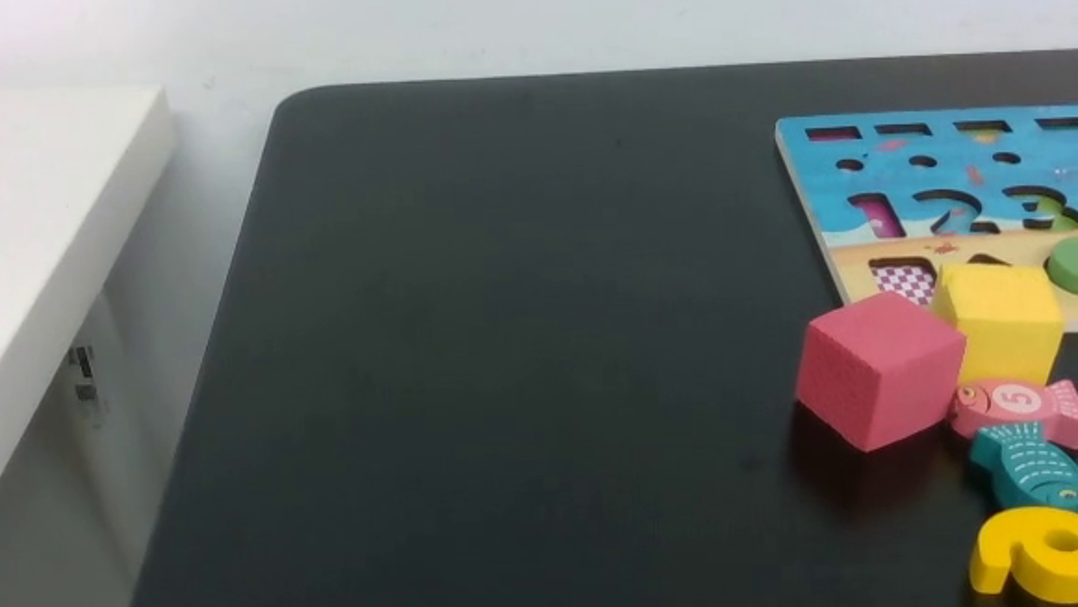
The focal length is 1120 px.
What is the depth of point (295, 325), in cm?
47.2
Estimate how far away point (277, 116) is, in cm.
63.4
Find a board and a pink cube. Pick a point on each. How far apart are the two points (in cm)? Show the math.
Board: pixel (906, 193), depth ≈ 52.8 cm
Pink cube: pixel (882, 361), depth ≈ 38.0 cm
Gap in the image plane ≈ 10.6 cm
Depth gap = 52.8 − 38.0 = 14.8 cm
Total distance = √(gap in the image plane² + depth gap²) = √(10.6² + 14.8²) = 18.2 cm
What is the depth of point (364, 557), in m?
0.364
